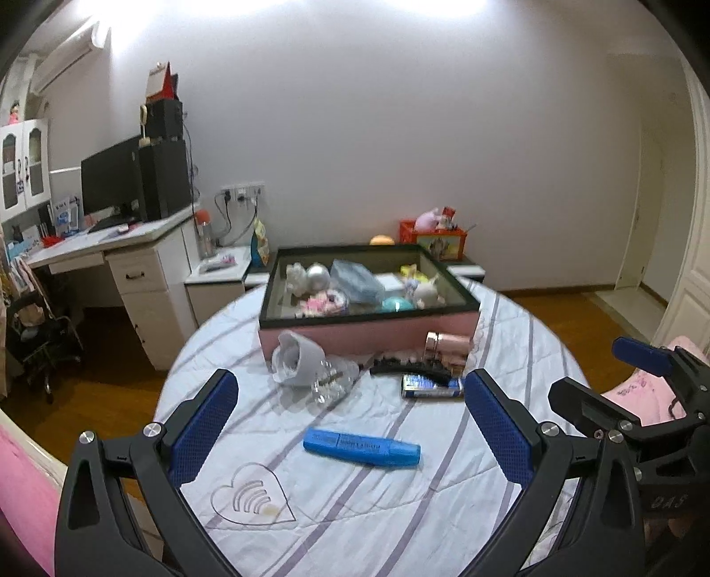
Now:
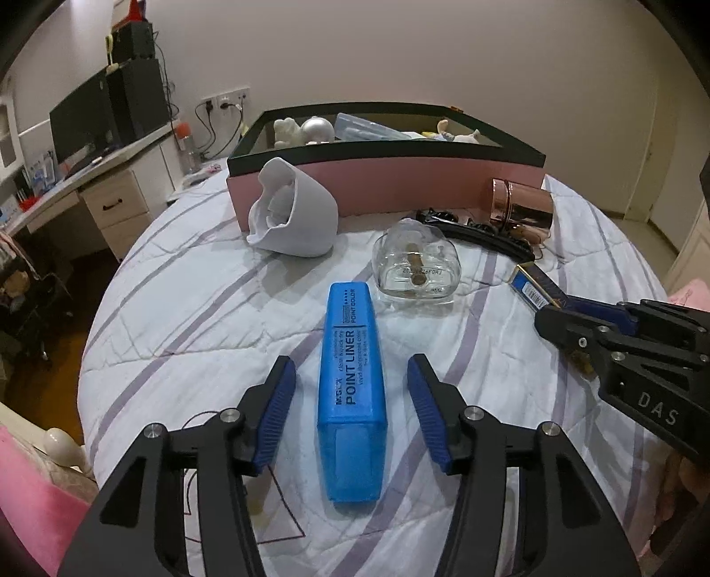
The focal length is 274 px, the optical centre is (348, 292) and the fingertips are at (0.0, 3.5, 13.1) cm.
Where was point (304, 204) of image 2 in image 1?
[305, 360]
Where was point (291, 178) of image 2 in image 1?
[298, 343]
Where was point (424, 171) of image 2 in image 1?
[383, 329]
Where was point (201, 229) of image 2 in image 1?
[237, 353]
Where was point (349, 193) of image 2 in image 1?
[333, 343]
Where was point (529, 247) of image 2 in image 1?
[451, 372]
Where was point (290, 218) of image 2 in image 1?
[297, 368]
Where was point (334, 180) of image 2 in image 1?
[324, 336]
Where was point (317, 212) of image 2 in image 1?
[312, 362]
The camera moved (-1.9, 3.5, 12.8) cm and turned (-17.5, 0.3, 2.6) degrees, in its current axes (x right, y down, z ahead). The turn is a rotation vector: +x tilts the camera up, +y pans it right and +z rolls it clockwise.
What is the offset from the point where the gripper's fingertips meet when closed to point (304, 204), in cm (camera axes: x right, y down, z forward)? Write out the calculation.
In image 1: (305, 360)
Lens distortion: too large to triangulate
Depth by eye ≈ 14.2 cm
Right of the camera ≈ -2.4 cm
Down from the camera ≈ -4.7 cm
Offset = (right, down, depth) − fingertips = (-2.4, -4.7, 14.2) − (0.0, 3.5, 13.1) = (-2.4, -8.2, 1.1) cm
Between the fingers? no
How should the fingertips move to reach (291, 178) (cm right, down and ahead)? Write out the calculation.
In image 1: (298, 343)
Lens distortion: too large to triangulate
Depth by eye ≈ 14.6 cm
Right of the camera ≈ -3.3 cm
Down from the camera ≈ -6.6 cm
Offset = (right, down, depth) − fingertips = (-3.3, -6.6, 14.6) − (0.0, 3.5, 13.1) = (-3.3, -10.1, 1.5) cm
Between the fingers? no
